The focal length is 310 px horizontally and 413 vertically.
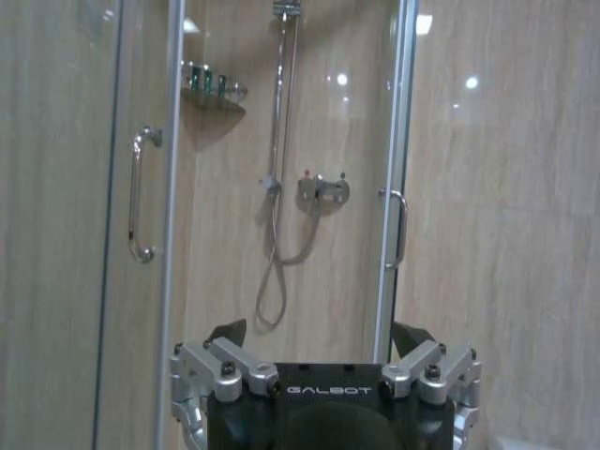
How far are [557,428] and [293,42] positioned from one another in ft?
4.665

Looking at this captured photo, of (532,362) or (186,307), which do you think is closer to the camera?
(532,362)

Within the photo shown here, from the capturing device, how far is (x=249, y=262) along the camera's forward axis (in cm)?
124.6

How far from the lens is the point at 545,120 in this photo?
3.551ft

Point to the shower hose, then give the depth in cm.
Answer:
(277, 233), 123.1 cm

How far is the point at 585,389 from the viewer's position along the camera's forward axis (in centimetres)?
103.3

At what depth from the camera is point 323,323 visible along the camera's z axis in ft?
3.898

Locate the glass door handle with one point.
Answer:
(135, 196)

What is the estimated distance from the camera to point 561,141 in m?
1.071

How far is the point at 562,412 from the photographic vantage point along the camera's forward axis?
104.1cm

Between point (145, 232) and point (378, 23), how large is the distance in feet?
3.518

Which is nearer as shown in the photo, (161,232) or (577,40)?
(161,232)

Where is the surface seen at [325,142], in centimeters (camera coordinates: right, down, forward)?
(8.1, -25.1, 121.2)

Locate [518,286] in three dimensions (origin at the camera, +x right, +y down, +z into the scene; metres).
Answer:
(0.756, 0.157, 1.079)

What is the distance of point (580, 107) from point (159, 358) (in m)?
1.402

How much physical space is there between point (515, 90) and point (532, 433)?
0.908 m

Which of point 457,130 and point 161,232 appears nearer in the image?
point 161,232

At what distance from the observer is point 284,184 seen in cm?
123.4

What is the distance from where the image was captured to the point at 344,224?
118.8 cm
